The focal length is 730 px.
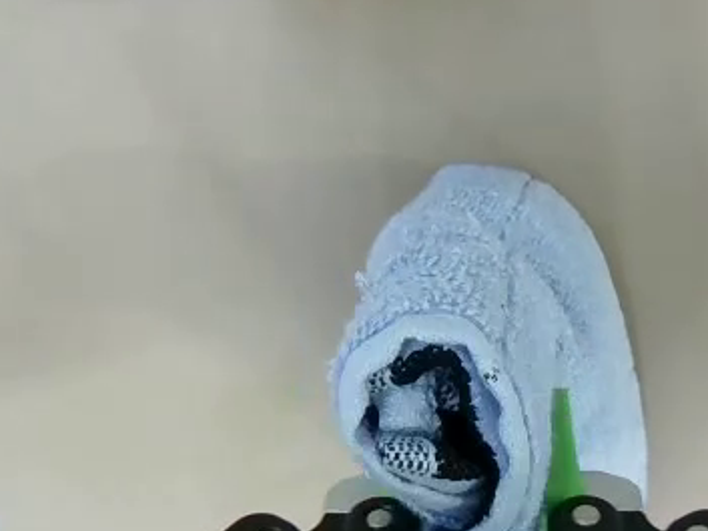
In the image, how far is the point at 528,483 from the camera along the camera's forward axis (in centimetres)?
10.0

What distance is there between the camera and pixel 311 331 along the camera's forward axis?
32.0 cm

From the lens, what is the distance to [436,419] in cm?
10.1

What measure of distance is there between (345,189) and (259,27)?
0.075m

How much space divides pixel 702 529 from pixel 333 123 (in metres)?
0.224

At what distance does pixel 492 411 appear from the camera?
96mm

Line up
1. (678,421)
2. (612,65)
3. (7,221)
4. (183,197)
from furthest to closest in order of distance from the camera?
(7,221) > (183,197) > (678,421) > (612,65)

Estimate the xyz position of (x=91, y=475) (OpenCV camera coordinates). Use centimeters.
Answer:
(-15.6, 12.2, 39.6)

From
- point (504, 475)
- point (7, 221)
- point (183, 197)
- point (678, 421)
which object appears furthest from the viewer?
point (7, 221)

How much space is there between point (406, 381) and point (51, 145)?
0.944 ft

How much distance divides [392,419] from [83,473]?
35.7cm

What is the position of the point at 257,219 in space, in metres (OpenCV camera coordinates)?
(-0.041, -0.019, 0.309)

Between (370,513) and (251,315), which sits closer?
(370,513)

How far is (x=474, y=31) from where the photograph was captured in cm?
25.8

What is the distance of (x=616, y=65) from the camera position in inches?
9.70

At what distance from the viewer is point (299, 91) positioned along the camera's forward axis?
0.936 feet

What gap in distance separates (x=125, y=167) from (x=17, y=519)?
27.6 cm

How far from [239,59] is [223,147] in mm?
38

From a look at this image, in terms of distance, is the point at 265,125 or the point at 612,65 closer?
the point at 612,65

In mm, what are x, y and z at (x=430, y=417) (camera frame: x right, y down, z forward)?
(10, 22, 101)

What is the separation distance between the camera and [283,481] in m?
0.353

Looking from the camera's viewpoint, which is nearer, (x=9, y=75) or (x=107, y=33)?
(x=107, y=33)

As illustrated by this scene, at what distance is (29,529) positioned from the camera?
43.7cm
